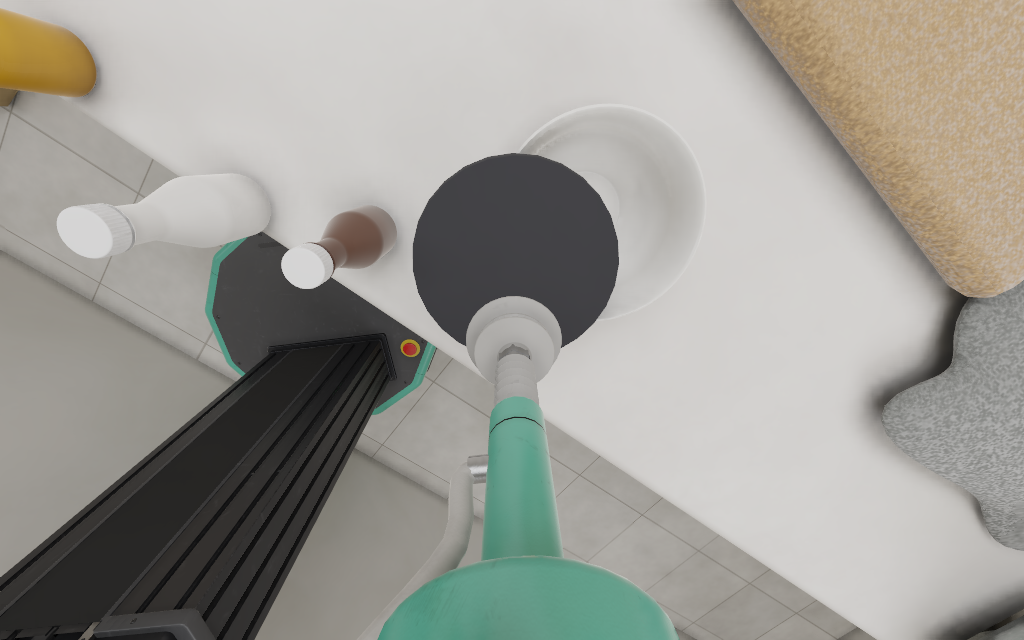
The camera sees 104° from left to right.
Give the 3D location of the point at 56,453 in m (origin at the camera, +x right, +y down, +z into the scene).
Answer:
(-0.990, 0.290, 0.881)

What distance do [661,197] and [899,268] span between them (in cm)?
30.6

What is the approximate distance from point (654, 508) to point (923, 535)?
101.5cm

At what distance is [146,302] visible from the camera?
1.21 metres

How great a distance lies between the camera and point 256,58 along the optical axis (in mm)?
373

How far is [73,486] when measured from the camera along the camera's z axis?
0.86 meters

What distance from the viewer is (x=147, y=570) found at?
0.44m

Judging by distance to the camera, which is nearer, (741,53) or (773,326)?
(741,53)

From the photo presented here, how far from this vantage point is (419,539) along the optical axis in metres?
1.30

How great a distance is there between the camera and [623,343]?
1.595ft

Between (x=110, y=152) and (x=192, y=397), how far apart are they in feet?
2.25

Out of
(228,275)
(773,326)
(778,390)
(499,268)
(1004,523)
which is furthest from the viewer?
(228,275)

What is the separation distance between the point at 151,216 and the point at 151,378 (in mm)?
1157

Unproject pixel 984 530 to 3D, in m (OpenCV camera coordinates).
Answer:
(0.712, 0.317, 0.611)

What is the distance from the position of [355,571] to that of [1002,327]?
1344 millimetres

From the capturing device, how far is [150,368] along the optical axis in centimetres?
116.4

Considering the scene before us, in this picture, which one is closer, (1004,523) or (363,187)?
(363,187)

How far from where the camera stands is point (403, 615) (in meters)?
0.06

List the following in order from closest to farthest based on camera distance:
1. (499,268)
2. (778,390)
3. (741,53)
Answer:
(499,268) < (741,53) < (778,390)

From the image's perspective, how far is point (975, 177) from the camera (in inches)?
14.48

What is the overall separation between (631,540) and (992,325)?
4.765 ft

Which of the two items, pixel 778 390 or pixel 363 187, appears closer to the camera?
pixel 363 187

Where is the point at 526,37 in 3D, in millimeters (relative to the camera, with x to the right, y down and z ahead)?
(13, -258, 370)
